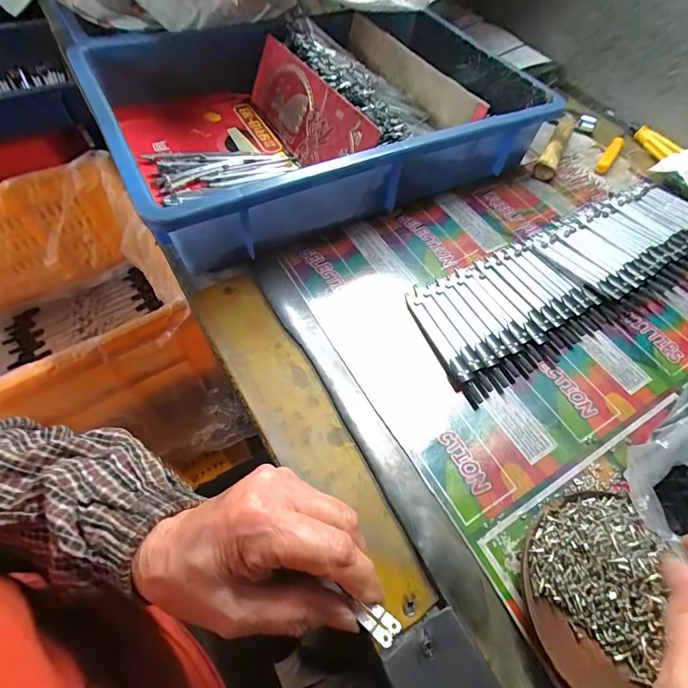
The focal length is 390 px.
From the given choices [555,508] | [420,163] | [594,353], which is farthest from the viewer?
[420,163]

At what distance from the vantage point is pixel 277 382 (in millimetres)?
303

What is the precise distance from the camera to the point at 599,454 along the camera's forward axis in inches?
11.02

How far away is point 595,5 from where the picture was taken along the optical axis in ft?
1.588

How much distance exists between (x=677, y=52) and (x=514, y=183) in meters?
0.251

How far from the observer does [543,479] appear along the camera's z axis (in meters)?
0.269

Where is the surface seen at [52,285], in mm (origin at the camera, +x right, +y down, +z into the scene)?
(-497, -100, 695)

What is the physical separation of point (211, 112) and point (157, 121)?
0.064m

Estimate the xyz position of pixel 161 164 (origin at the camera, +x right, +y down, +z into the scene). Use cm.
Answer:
(-18.7, -18.5, 41.6)

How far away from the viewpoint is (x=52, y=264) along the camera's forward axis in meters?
0.678

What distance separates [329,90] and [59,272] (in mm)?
571

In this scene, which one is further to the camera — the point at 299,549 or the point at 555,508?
the point at 555,508

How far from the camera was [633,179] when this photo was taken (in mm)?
464

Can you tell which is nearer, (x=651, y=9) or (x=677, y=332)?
(x=677, y=332)

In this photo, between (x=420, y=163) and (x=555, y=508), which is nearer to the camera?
(x=555, y=508)

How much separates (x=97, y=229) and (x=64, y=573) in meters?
0.634

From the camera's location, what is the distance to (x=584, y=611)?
0.713ft

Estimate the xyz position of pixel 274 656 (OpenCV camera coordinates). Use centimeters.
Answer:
(-10.3, 47.0, 58.9)

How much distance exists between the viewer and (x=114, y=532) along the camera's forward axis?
20.4cm

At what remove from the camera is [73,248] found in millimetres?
720

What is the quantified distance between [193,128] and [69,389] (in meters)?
0.363

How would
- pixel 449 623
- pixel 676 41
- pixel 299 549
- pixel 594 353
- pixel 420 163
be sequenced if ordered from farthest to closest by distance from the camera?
pixel 676 41
pixel 420 163
pixel 594 353
pixel 449 623
pixel 299 549

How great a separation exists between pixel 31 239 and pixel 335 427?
0.651 m
